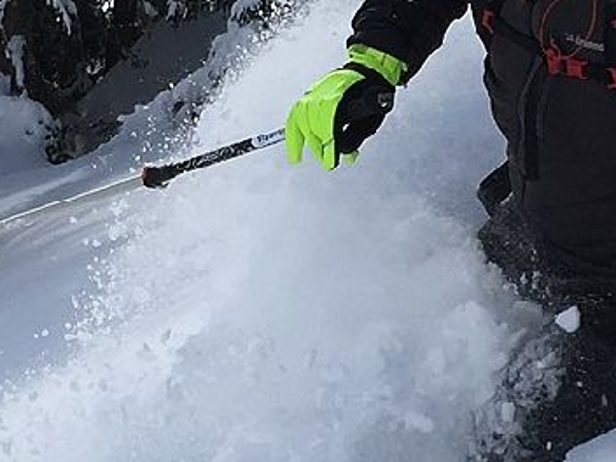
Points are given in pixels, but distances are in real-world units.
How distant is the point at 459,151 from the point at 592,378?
1088 millimetres

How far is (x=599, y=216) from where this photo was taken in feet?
12.1

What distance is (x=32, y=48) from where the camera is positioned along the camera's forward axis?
16199 millimetres

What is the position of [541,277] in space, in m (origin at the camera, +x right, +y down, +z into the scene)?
(0.53, 0.11, 3.93)

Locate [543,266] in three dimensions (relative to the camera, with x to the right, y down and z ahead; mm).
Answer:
(536, 82, 3913)

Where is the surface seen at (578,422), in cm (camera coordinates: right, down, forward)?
(60, 42, 378)

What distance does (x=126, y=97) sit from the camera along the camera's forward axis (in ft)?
62.3

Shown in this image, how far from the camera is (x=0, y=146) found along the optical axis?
54.2 ft

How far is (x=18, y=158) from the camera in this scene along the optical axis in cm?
1658

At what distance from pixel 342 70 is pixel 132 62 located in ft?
48.5

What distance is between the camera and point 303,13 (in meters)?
7.30

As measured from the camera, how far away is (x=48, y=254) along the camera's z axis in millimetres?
10439

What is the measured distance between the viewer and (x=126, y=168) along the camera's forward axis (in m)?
15.1

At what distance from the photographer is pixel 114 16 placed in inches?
686
